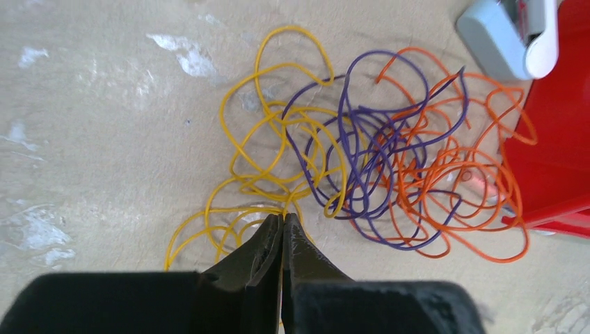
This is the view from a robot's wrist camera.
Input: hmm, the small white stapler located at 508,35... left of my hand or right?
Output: right
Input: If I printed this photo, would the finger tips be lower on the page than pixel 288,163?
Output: yes
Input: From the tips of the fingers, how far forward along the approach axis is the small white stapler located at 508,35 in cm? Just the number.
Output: 10.5
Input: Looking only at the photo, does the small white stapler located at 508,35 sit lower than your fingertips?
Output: no
